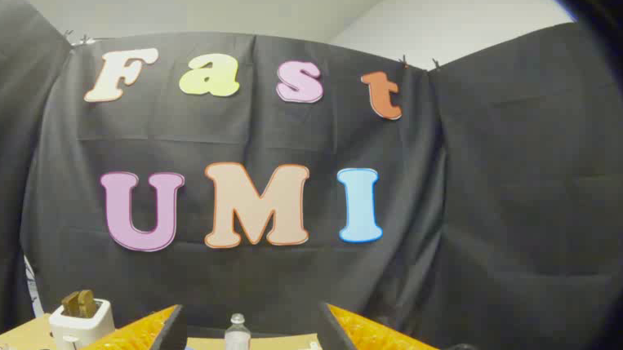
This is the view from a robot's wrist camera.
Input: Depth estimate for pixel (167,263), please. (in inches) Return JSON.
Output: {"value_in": 29.5}
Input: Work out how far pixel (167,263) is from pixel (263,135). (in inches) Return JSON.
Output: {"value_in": 25.2}
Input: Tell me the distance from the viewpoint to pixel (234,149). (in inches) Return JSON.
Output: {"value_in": 36.7}
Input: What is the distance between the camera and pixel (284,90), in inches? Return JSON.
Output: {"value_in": 42.9}
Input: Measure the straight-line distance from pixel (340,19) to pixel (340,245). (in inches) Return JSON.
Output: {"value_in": 107.4}
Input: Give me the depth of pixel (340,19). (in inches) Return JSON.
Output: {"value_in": 97.2}
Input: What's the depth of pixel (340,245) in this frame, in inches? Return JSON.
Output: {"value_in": 37.4}
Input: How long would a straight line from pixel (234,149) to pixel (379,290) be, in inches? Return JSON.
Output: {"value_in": 32.4}
